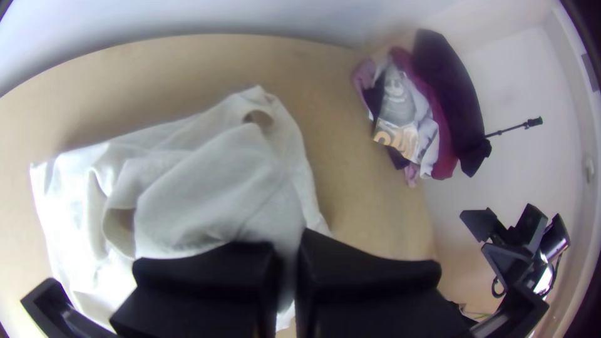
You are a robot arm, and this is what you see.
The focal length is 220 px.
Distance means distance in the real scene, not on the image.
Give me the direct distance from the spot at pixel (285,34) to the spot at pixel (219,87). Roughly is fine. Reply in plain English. I get 35 cm.
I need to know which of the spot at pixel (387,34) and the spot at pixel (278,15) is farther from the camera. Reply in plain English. The farther one is the spot at pixel (387,34).
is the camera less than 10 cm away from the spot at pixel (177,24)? nope
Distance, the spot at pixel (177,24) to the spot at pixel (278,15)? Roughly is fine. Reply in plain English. Looks like 22 cm.
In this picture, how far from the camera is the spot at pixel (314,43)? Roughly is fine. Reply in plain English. Close to 39 cm.
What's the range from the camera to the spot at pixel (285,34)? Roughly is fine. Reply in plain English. It's about 48 cm away.
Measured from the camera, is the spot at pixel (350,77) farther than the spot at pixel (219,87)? yep
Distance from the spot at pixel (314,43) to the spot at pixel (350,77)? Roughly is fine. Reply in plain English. Somewhere around 11 cm.
